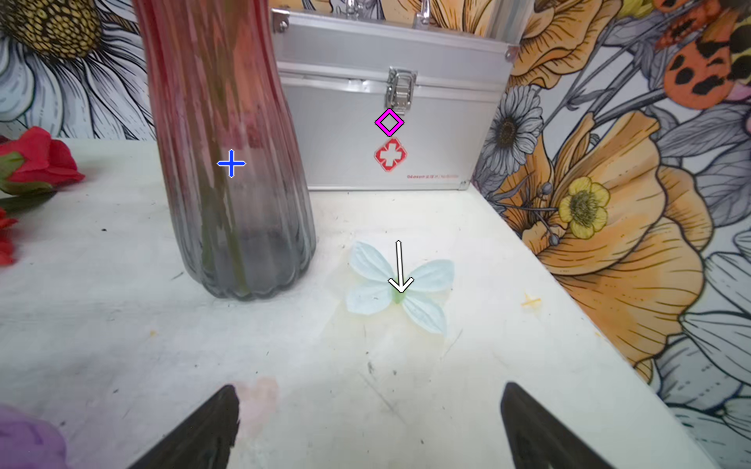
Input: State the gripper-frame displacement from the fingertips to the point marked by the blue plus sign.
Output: left 8.1cm, up 5.9cm, forward 9.3cm
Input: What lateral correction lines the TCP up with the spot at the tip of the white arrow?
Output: right 2.7cm
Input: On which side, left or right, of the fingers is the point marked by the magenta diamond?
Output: right
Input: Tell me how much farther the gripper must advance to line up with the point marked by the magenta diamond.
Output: about 26.3cm
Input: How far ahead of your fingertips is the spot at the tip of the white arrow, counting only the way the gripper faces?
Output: about 13.0cm
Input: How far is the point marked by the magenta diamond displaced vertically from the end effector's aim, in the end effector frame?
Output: up 7.1cm
